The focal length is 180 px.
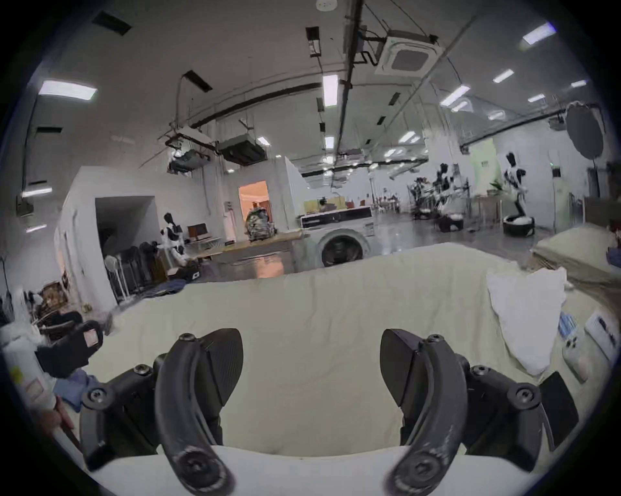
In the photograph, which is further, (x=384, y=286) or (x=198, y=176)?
(x=198, y=176)

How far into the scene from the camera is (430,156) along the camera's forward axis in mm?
5112

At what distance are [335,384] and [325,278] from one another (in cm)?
54.8

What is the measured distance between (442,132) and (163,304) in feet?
25.69

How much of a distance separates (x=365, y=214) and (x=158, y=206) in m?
5.31

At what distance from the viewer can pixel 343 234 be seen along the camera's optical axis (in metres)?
1.46

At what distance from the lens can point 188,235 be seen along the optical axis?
4.90m

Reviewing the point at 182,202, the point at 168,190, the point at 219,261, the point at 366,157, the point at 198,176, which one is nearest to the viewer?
the point at 219,261

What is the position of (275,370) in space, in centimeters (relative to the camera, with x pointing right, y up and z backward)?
(-7.6, -26.5, -33.5)

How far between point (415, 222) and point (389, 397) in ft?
20.38

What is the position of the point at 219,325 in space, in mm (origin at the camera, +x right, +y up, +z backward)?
(-312, -263, -545)

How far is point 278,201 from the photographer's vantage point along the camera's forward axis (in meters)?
6.31

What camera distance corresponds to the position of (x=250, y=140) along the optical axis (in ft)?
15.35

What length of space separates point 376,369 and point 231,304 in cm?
61.3

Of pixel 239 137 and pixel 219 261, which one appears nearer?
pixel 219 261

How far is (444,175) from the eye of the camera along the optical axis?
317.8 centimetres

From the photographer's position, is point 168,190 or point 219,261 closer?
point 219,261

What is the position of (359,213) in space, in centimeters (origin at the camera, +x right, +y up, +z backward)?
(39.3, 27.5, -141.4)

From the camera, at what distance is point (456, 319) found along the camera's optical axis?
1.104 feet

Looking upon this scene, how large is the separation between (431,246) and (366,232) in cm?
59.0

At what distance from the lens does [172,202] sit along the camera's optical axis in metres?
4.42

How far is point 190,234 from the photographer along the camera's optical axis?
183.30 inches

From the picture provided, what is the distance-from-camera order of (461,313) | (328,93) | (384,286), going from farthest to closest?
(328,93) → (384,286) → (461,313)
